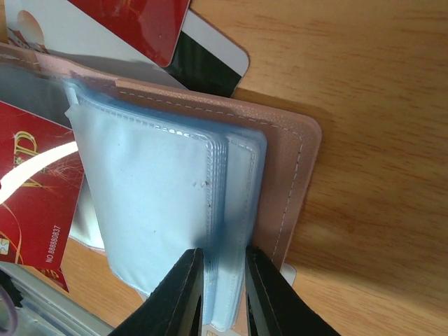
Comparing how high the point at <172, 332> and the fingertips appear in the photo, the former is lower.
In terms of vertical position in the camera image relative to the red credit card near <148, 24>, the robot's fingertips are further down.
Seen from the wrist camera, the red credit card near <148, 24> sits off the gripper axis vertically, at 7.4 centimetres up.
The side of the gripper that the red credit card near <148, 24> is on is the left.
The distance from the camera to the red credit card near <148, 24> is 7.2 centimetres.
